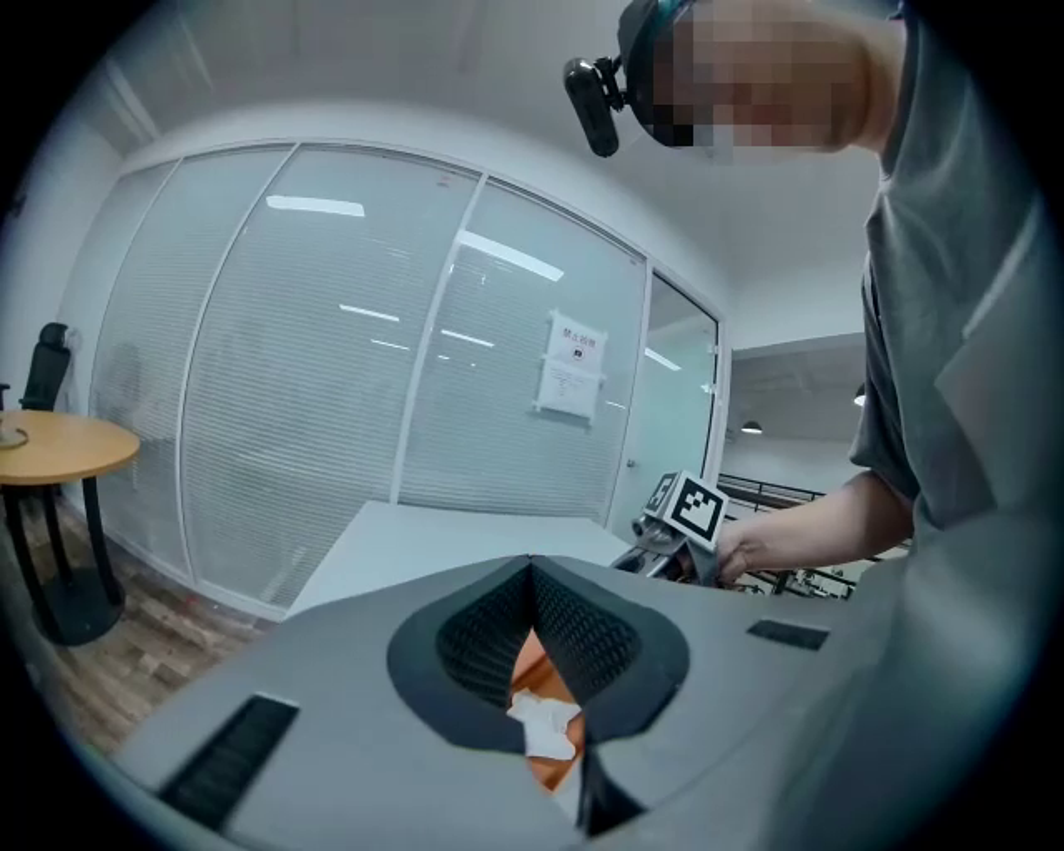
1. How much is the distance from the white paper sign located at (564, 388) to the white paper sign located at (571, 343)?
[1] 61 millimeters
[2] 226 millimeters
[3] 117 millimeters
[2] 226 millimeters
